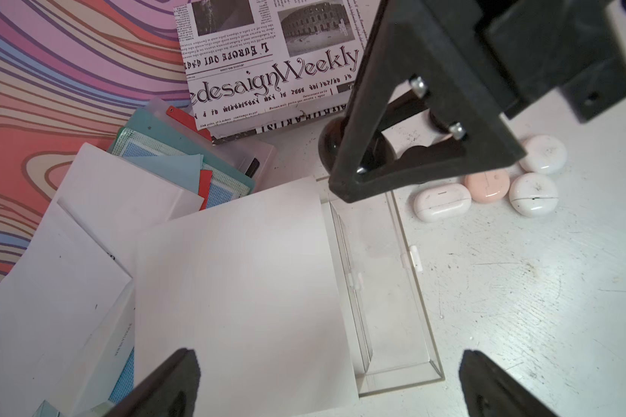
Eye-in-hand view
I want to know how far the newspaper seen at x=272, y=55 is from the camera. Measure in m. 0.345 metres
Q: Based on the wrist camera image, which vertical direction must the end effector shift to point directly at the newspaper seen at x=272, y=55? up
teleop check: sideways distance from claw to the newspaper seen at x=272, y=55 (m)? left 0.091 metres
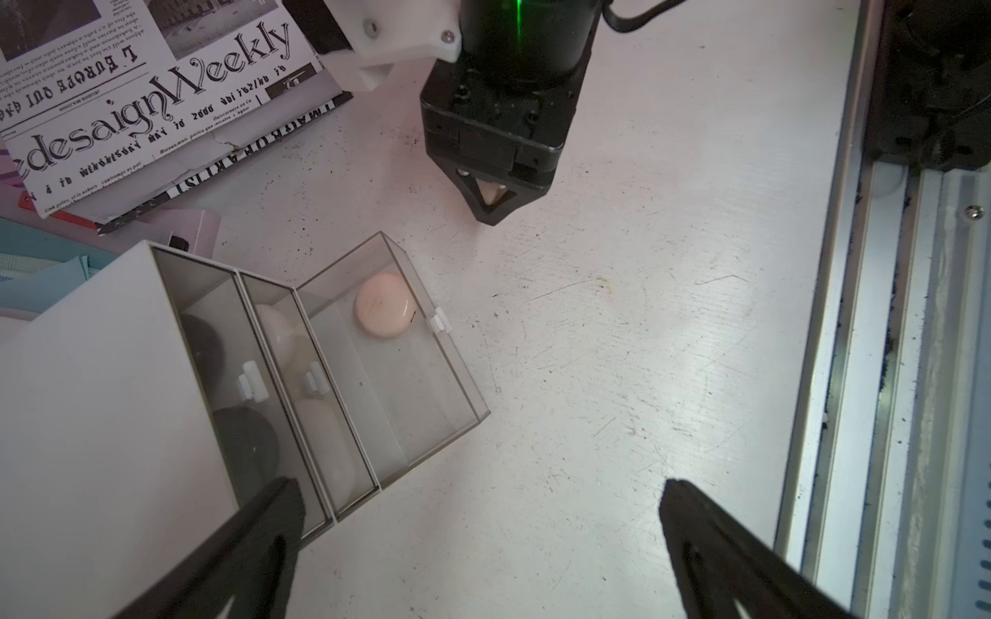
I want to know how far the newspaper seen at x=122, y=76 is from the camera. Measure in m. 0.282 metres
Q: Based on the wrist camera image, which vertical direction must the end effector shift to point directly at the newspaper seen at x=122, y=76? up
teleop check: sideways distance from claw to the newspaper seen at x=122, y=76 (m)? left 0.306 metres
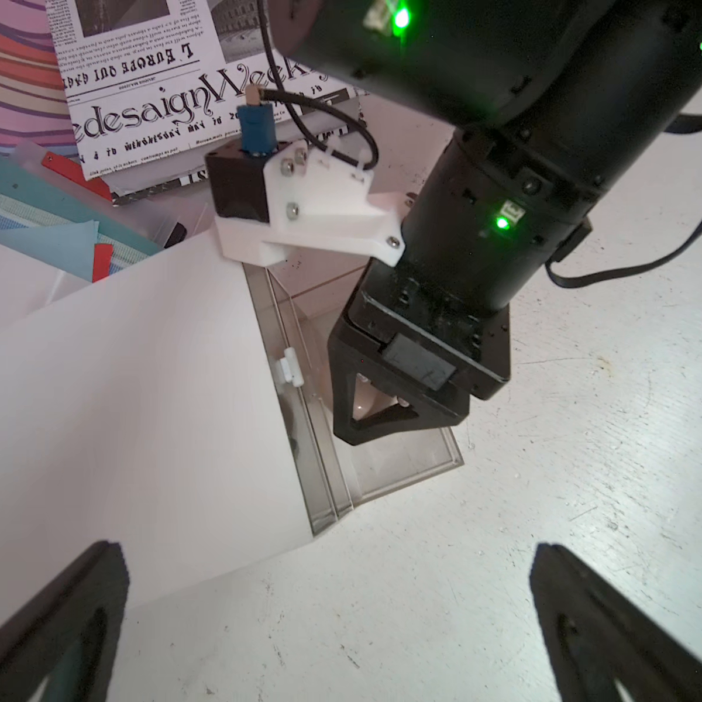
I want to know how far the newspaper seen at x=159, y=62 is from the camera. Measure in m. 0.346 metres
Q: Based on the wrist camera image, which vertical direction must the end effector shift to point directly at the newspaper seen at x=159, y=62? up
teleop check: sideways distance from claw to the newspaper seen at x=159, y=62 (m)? left 0.164 metres
